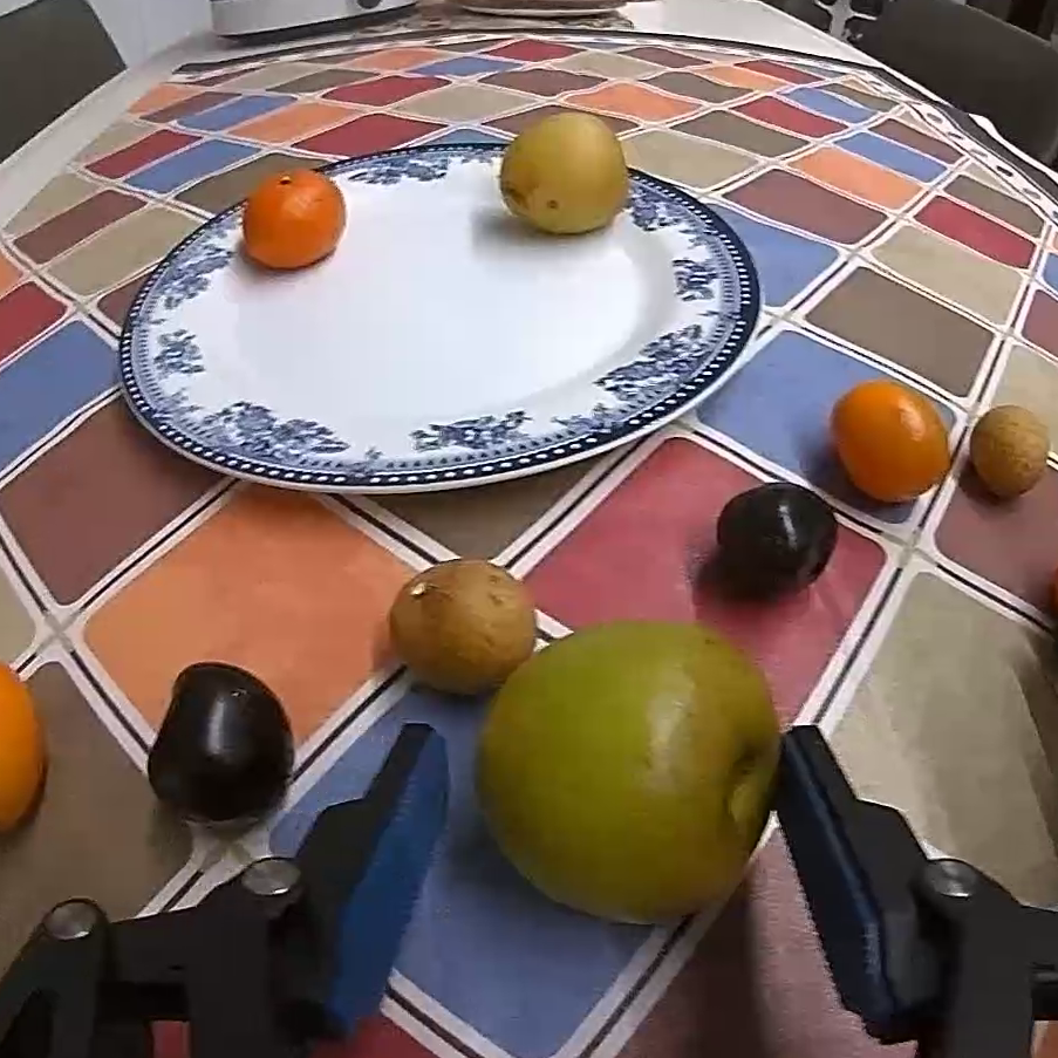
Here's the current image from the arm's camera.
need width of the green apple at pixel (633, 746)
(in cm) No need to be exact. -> 4 cm
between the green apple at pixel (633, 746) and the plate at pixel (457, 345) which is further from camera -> The plate
